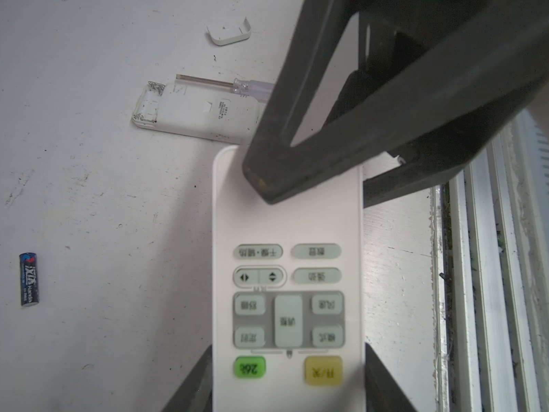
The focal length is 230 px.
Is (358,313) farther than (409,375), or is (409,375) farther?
(409,375)

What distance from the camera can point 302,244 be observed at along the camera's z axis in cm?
7.7

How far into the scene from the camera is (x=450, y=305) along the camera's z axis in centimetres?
20.2

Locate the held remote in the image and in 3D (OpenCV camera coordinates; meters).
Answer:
(287,221), at (0.005, 0.005, 0.078)

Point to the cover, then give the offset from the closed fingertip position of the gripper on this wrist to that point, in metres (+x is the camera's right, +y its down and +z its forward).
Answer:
[230,33], offset (-0.061, -0.274, 0.244)

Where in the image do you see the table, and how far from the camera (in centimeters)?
(69, 160), 25.7 centimeters

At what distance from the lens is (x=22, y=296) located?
198 millimetres

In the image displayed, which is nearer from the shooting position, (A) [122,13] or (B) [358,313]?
(B) [358,313]

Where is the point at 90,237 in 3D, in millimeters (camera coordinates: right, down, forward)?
(-174, 30, 223)

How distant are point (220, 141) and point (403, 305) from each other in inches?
9.49

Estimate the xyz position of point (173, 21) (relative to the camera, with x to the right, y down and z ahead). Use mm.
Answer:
(-137, -236, 345)

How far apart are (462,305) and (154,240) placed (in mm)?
292

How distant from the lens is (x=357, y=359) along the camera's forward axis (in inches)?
2.81

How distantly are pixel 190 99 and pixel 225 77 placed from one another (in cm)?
6.3

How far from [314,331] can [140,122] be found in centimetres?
28.2

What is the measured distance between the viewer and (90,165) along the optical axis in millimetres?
255

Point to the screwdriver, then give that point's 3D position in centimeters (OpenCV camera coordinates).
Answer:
(212, 80), at (-7.3, -14.1, 29.8)

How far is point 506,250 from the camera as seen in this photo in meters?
0.221

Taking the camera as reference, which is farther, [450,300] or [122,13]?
[122,13]

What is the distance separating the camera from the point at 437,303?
0.202 meters

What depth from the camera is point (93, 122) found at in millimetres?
277
